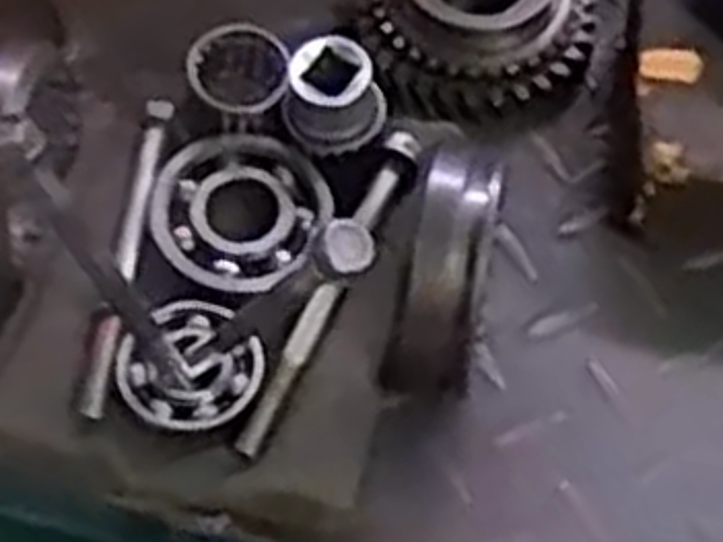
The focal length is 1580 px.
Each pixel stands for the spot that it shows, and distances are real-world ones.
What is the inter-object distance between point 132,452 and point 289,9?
0.180m

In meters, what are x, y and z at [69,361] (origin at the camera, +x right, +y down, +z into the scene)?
(-0.080, 0.025, 0.437)

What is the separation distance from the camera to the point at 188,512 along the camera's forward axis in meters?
0.441

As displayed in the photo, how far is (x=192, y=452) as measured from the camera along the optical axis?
438 millimetres

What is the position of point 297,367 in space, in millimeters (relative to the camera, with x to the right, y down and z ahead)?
(-18, 27, 444)

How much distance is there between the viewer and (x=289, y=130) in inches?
18.47

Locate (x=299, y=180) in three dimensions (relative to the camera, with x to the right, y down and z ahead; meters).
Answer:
(-0.018, -0.027, 0.475)

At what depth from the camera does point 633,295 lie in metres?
0.487

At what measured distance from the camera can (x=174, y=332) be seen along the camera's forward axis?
44.3 cm

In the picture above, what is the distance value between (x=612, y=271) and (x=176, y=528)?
15.6 cm

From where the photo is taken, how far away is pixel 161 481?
436 mm

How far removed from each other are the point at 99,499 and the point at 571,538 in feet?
0.433

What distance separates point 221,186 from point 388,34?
0.300 feet

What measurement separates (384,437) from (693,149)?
12.5 centimetres

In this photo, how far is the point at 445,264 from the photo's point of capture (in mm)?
412

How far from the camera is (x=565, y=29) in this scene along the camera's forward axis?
520 millimetres

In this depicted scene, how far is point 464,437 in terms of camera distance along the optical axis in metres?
0.456

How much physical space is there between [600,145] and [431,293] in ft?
0.458
